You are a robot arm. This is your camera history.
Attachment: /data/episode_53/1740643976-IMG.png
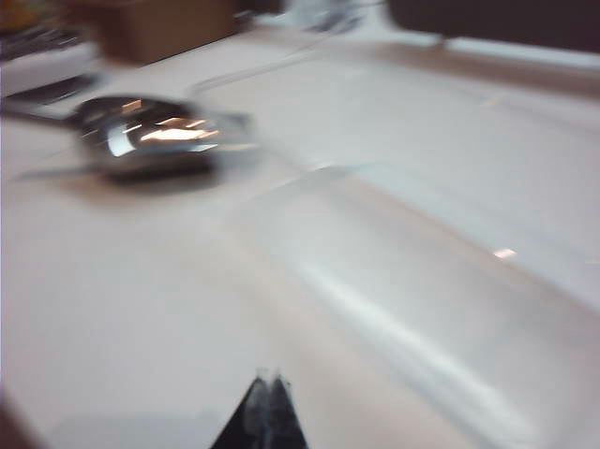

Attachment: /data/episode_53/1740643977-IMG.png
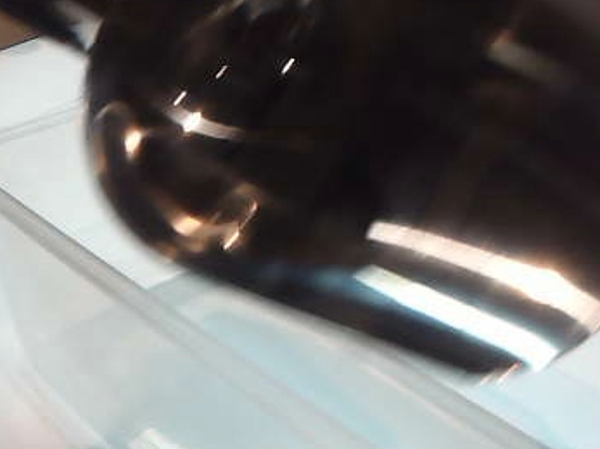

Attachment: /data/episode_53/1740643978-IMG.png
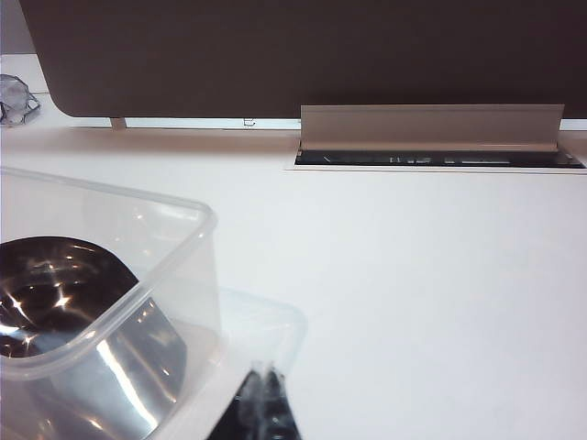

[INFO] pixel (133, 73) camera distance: 0.625 m
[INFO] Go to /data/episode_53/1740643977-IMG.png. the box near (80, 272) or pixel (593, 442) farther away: Pixel (593, 442)
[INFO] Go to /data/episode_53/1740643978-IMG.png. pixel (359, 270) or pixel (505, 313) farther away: Pixel (359, 270)
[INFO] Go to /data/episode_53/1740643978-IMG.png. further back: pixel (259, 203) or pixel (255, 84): Pixel (255, 84)
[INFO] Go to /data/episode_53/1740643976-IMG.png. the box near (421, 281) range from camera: 0.283 m
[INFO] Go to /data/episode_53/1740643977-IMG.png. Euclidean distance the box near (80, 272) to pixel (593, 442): 0.206 m
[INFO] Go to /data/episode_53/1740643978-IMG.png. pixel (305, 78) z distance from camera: 0.595 m
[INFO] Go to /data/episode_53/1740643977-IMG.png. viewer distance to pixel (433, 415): 0.325 m
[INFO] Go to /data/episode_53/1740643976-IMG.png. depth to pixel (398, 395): 0.221 m
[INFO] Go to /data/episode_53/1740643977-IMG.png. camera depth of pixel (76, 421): 0.333 m
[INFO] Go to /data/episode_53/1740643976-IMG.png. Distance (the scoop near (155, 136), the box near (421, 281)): 0.265 m
